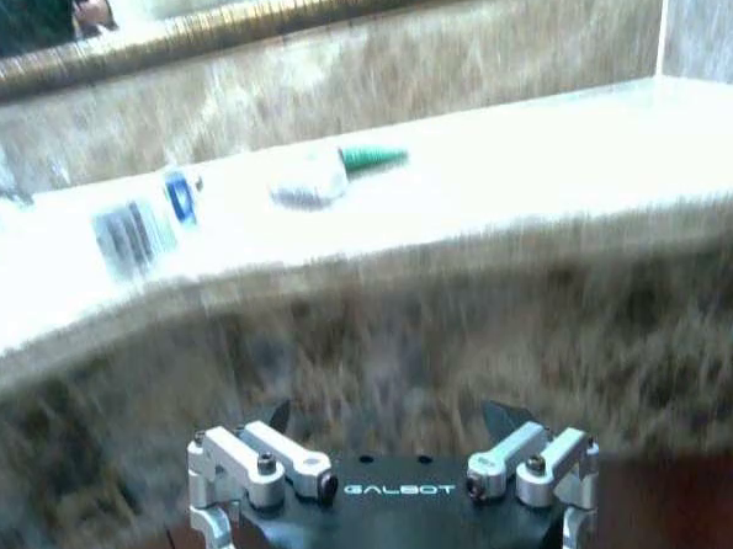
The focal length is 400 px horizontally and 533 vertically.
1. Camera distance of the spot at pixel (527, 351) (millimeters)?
It's 336 millimeters away.
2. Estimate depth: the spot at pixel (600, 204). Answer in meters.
It's roughly 0.287 meters from the lens.
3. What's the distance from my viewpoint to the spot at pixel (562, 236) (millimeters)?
Depth: 293 millimeters.
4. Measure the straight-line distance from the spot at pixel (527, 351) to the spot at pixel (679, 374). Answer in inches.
My estimate is 5.1 inches.
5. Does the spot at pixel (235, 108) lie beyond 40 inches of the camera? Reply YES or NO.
NO
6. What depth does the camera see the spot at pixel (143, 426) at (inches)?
Close to 14.0 inches.
